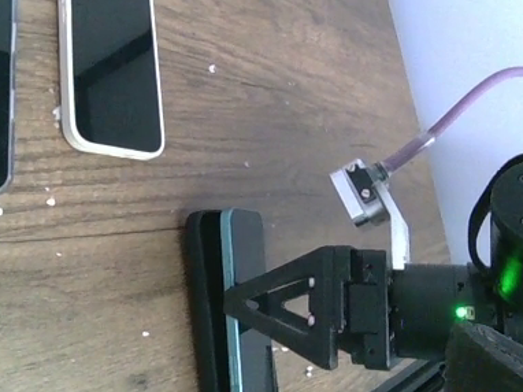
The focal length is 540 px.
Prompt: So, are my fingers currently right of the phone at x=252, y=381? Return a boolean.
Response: False

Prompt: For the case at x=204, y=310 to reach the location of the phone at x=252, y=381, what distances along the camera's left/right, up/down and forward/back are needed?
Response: 32 millimetres to the right / 48 millimetres down / 2 millimetres back.

